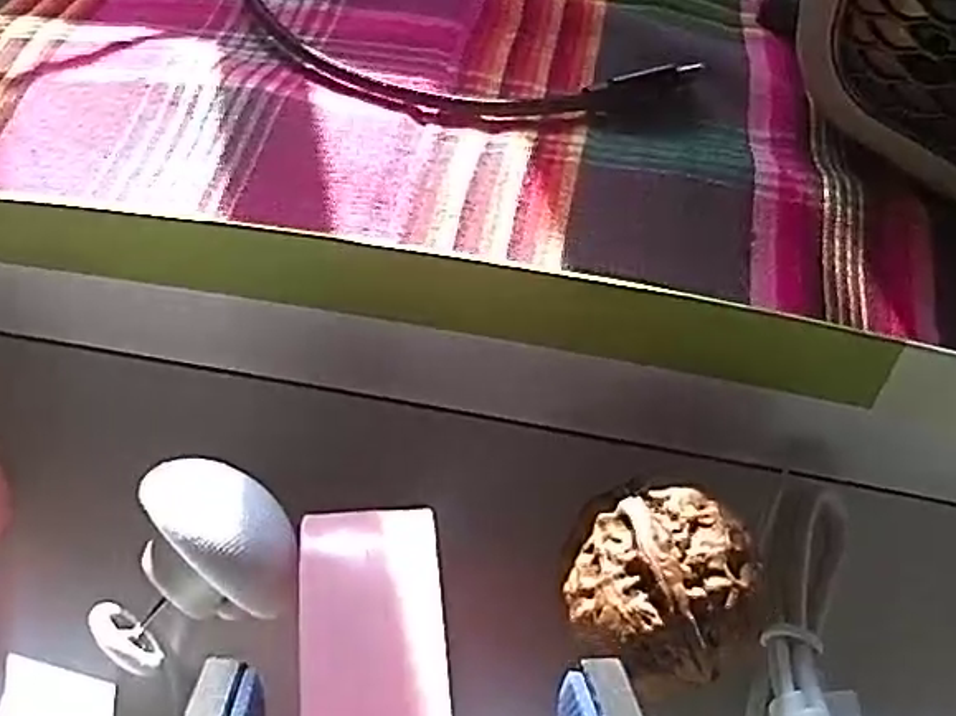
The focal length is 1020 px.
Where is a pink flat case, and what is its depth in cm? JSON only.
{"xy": [373, 697], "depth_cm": 11.4}
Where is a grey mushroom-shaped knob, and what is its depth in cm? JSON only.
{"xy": [222, 540], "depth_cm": 12.8}
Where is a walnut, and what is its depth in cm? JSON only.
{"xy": [659, 579], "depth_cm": 12.2}
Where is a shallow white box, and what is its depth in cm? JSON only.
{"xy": [410, 383], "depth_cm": 15.9}
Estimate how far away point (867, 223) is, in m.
0.190
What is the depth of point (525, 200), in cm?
19.4
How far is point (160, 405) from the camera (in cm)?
16.6
